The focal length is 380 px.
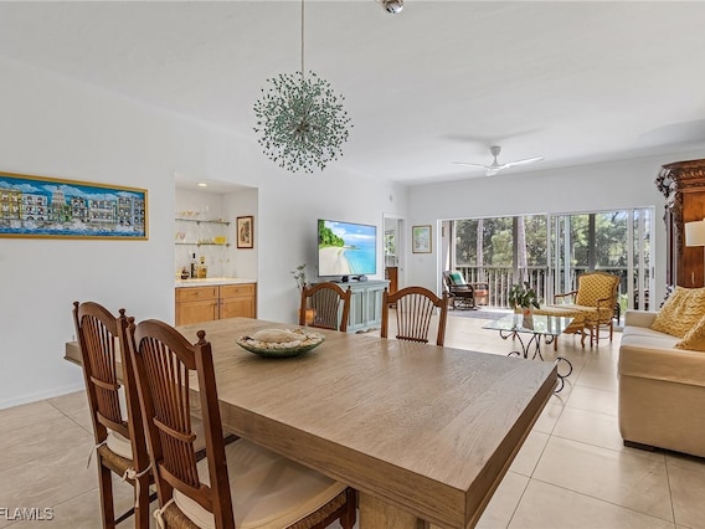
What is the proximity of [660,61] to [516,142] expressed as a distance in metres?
2.01

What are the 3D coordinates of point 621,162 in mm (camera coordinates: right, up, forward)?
(4226, 1608, 5791)

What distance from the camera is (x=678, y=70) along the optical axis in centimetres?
298

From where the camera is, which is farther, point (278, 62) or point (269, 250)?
point (269, 250)

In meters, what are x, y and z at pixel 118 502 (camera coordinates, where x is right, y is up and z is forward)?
(-1.13, -1.15, 1.87)

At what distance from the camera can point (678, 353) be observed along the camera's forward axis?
7.03 feet

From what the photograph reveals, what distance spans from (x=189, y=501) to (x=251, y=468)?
0.65ft

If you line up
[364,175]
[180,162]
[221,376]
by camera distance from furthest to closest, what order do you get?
1. [364,175]
2. [180,162]
3. [221,376]

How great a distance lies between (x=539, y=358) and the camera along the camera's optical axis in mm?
4126

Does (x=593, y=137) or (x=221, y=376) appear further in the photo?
(x=593, y=137)

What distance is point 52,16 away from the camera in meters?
2.46

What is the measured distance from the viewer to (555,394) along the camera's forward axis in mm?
3188

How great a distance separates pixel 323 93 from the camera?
3.42 meters

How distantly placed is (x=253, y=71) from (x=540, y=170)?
17.4 ft

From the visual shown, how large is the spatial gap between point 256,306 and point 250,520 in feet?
13.2

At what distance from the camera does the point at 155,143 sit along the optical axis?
3899 mm

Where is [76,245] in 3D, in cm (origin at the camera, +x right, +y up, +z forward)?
(-240, 17, 338)

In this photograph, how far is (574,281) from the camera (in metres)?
6.67

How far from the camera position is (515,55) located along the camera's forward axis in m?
2.80

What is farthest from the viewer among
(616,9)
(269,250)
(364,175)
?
(364,175)

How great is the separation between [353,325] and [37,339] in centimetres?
363

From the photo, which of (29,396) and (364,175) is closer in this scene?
(29,396)

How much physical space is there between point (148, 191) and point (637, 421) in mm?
4413
